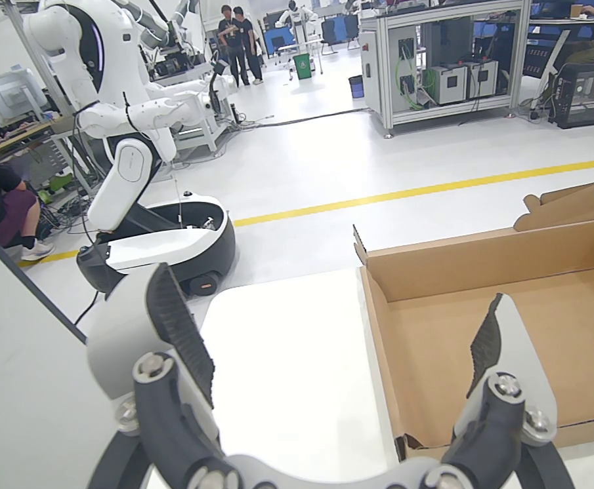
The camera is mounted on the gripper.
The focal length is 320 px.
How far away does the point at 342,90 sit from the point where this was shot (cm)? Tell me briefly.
The depth at the point at 342,90 is 475 cm.
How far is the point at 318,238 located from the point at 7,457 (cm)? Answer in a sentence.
A string stretched from the point at 318,238 to the point at 7,457 would measure 158 cm.
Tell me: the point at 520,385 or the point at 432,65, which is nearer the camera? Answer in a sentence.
Between the point at 432,65 and the point at 520,385, the nearer to the camera turns out to be the point at 520,385.
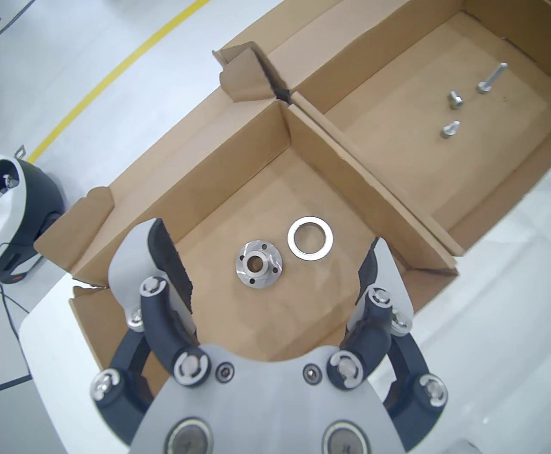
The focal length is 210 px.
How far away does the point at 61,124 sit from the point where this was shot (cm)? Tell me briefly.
The depth at the point at 61,124 is 134 cm.
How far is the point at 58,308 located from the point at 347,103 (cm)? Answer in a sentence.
A string stretched from the point at 58,308 to the point at 347,103 would measure 51 cm.
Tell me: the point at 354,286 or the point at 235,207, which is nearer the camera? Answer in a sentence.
Between the point at 235,207 and the point at 354,286, the nearer to the camera turns out to be the point at 354,286.
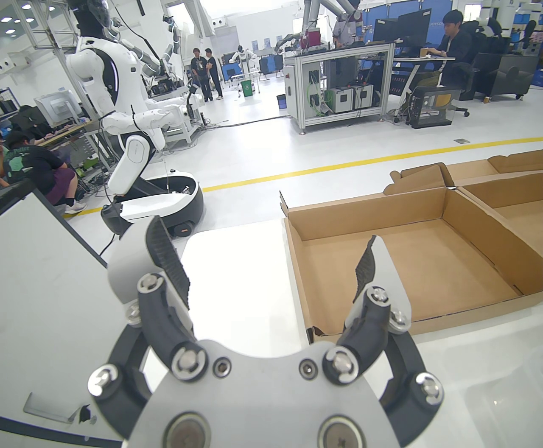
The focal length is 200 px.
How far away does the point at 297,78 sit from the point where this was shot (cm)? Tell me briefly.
The depth at the point at 297,78 is 254 cm.
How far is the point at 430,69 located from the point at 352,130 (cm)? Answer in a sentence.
A string stretched from the point at 430,69 to the point at 352,130 would measure 139 cm.
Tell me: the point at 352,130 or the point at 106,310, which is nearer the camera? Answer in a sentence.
Between the point at 106,310 and the point at 352,130, the nearer to the camera turns out to be the point at 106,310.
